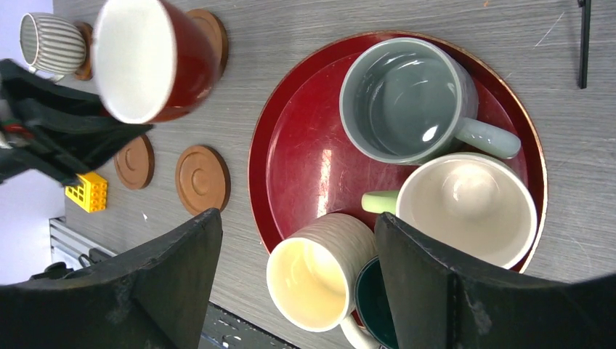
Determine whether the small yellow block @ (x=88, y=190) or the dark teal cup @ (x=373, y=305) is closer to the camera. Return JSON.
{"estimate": "dark teal cup"}
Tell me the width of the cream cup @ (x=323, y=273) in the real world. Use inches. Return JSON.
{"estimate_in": 3.3}
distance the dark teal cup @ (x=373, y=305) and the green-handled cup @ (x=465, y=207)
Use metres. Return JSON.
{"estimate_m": 0.112}
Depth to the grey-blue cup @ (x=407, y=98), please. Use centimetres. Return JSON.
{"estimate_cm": 30.6}
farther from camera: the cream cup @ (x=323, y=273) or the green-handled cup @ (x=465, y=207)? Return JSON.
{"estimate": "cream cup"}
